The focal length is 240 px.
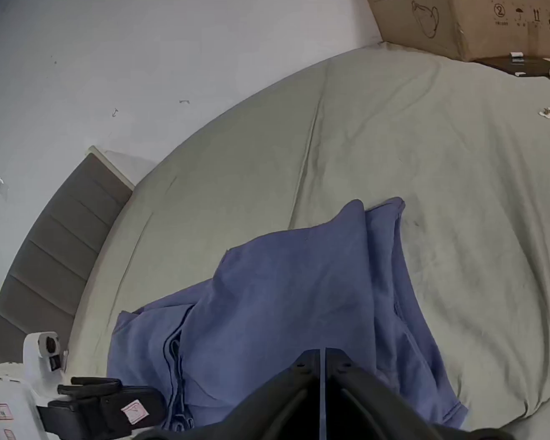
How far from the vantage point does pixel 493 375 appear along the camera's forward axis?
0.079 meters

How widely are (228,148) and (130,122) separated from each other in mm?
876

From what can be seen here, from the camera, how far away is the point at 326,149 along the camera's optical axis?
1.130 ft

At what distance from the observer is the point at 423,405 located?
0.294 ft

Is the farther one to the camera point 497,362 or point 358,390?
point 497,362

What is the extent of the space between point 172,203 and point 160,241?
0.445ft

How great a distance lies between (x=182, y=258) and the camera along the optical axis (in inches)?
14.66

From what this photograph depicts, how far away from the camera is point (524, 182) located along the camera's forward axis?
0.141 m

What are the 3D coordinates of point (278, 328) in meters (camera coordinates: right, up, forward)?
(0.000, -0.086, 0.176)

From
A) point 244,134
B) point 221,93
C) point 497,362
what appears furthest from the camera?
point 221,93

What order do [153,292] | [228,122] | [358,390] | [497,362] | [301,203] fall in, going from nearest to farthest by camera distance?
[358,390]
[497,362]
[301,203]
[153,292]
[228,122]

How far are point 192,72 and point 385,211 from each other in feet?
3.685

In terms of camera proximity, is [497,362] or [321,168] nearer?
[497,362]

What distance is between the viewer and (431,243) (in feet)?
0.547

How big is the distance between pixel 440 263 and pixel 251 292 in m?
0.168

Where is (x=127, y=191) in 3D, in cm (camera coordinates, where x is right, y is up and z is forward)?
(-87.4, 19.4, 124.4)

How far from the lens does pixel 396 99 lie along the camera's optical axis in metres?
0.354

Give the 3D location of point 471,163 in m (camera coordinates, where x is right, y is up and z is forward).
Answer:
(0.205, 0.070, 0.191)

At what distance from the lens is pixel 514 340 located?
0.272ft

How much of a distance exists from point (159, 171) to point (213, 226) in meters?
0.829

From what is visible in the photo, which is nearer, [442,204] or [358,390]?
[358,390]

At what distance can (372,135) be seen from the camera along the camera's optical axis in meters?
0.311

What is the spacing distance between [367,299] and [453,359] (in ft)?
0.247
